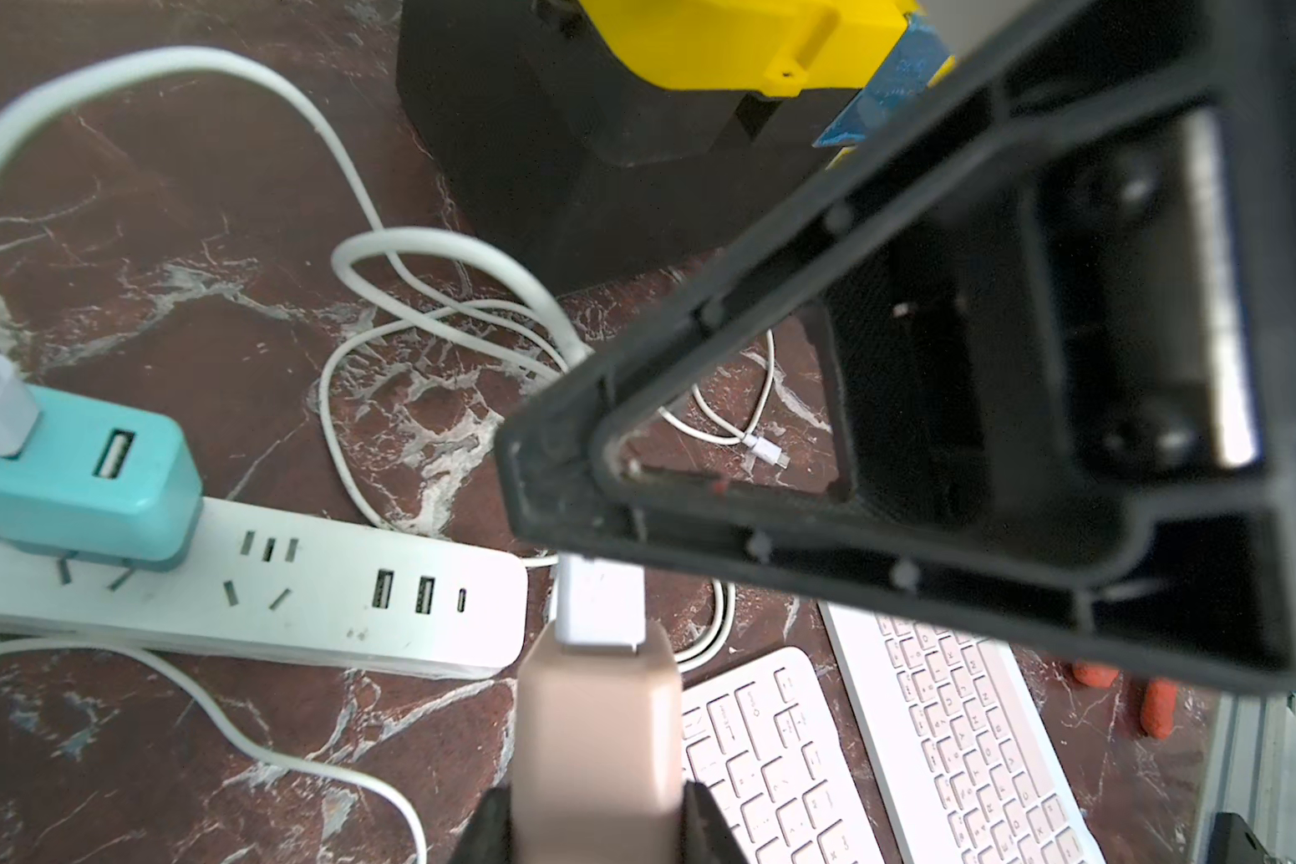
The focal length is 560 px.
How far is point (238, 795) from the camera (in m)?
0.17
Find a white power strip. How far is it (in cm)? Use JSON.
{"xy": [296, 588], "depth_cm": 17.9}
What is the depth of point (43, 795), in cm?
15.7
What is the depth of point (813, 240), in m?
0.06
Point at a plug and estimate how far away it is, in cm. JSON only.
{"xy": [101, 491], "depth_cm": 12.9}
